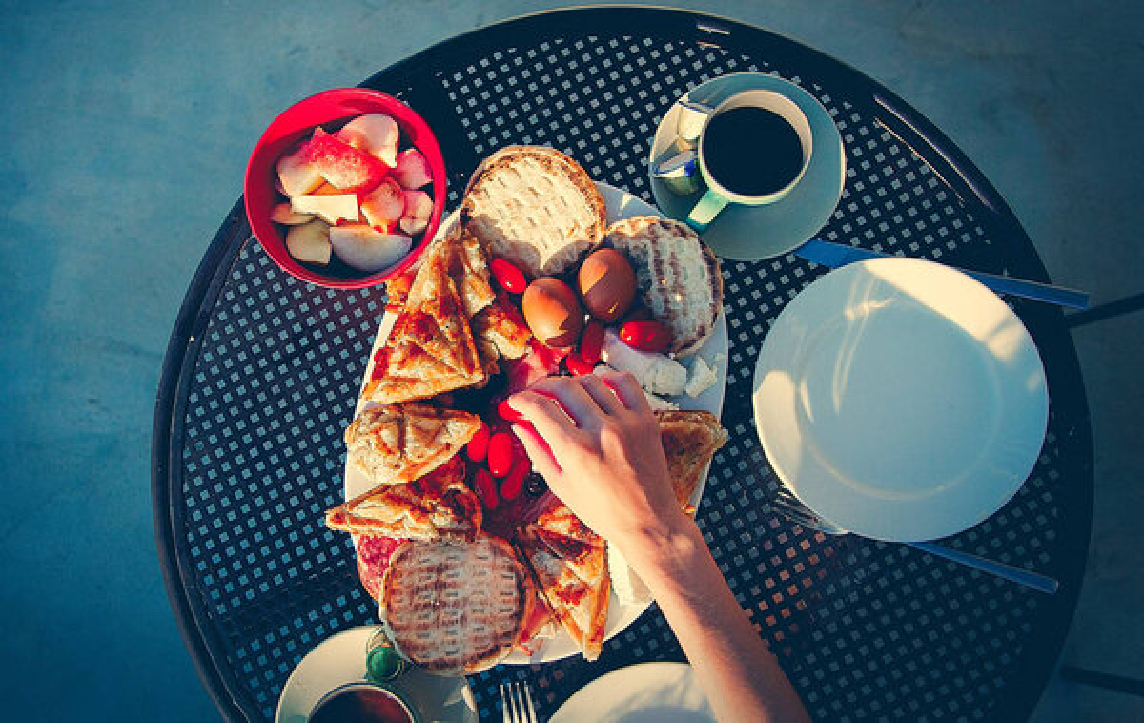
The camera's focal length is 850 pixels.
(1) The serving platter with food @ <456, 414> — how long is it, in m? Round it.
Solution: It comes to about 0.36 m.
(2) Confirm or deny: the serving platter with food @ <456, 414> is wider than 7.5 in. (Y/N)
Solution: Y
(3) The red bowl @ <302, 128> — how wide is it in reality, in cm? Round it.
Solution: Looks like 14 cm.
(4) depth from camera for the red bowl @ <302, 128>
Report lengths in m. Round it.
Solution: It's 0.62 m away.
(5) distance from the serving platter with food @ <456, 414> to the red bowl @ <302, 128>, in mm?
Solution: Roughly 238 mm in a straight line.
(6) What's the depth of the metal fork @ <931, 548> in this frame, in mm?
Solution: I'd estimate 623 mm.
